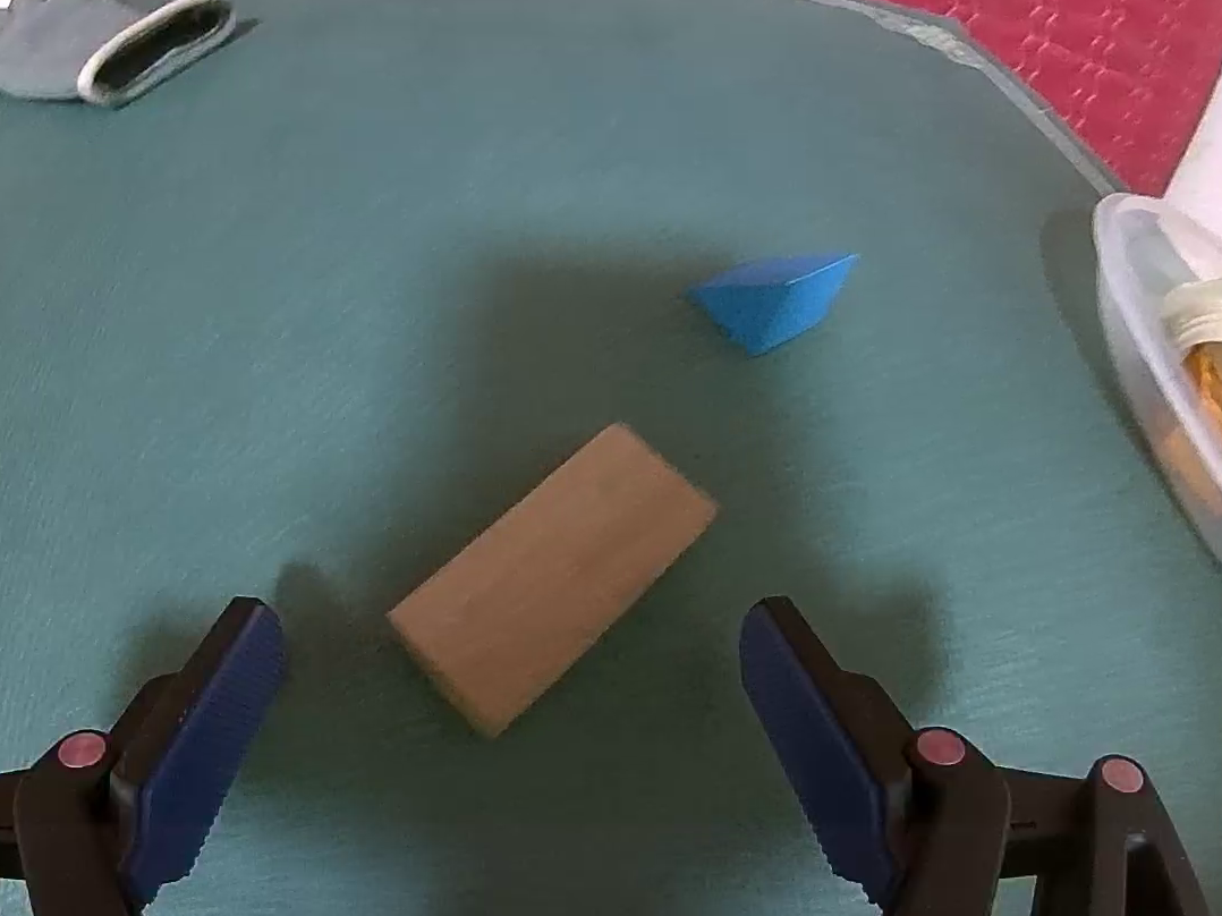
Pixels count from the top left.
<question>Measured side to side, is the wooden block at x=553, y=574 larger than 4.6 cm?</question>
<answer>no</answer>
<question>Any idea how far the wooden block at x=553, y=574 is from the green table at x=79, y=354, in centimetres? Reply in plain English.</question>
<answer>A straight line from the wooden block at x=553, y=574 to the green table at x=79, y=354 would be 13.3 cm long.</answer>
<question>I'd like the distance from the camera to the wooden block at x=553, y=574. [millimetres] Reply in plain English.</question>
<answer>The depth of the wooden block at x=553, y=574 is 118 mm.</answer>
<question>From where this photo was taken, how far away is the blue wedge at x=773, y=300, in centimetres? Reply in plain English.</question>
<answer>The z-distance from the camera to the blue wedge at x=773, y=300 is 15.8 cm.</answer>
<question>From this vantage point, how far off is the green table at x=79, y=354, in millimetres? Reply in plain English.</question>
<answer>Relative to the camera, the green table at x=79, y=354 sits at a depth of 155 mm.</answer>
